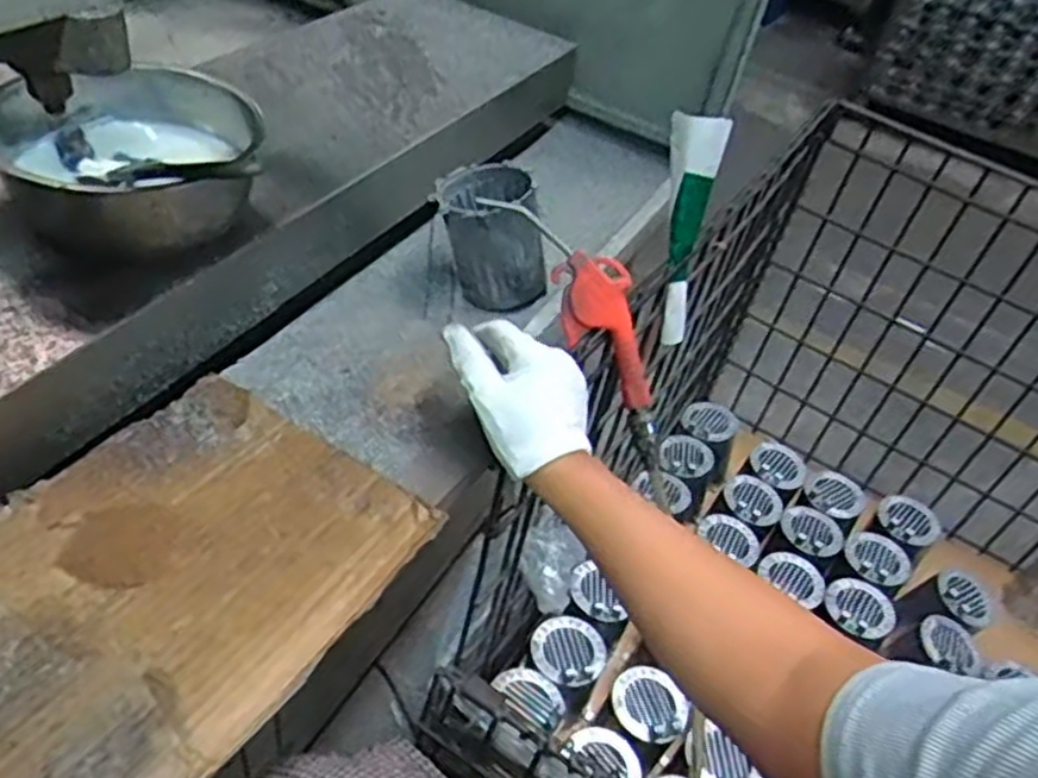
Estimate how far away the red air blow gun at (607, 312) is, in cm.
67.3
